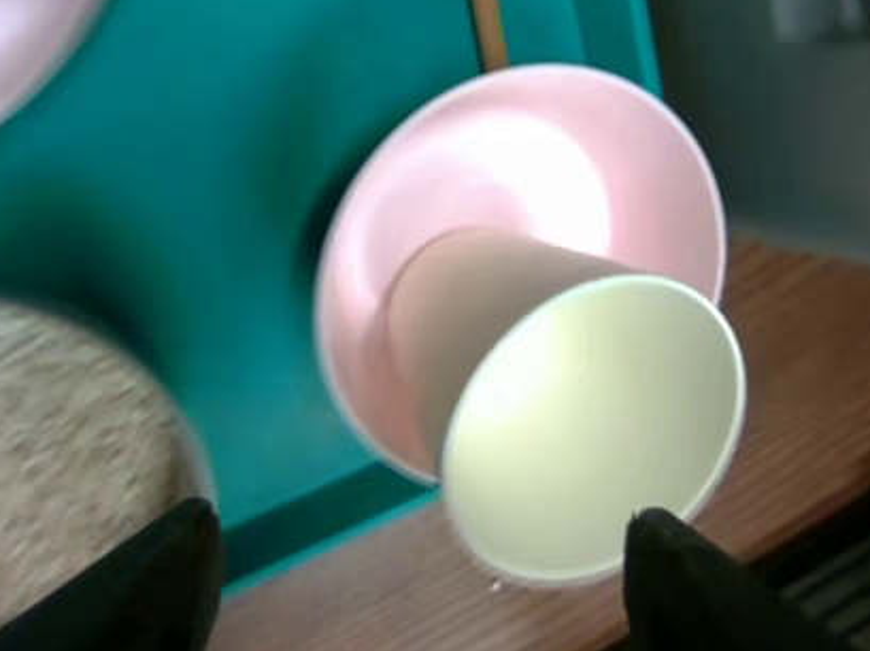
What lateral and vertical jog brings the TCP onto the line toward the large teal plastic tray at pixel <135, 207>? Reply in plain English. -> The gripper is lined up with the large teal plastic tray once it moves 81 mm left and 8 mm up.
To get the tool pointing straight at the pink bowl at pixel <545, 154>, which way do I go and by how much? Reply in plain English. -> To aim the arm at the pink bowl at pixel <545, 154>, jog it 34 mm right and 20 mm up.
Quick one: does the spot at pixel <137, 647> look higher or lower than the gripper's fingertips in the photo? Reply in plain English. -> In the photo, the spot at pixel <137, 647> appears lower than the gripper's fingertips.
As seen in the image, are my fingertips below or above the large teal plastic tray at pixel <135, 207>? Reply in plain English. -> The fingertips appear below the large teal plastic tray at pixel <135, 207> in the image.
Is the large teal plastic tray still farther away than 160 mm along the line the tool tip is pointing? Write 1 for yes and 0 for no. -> 0
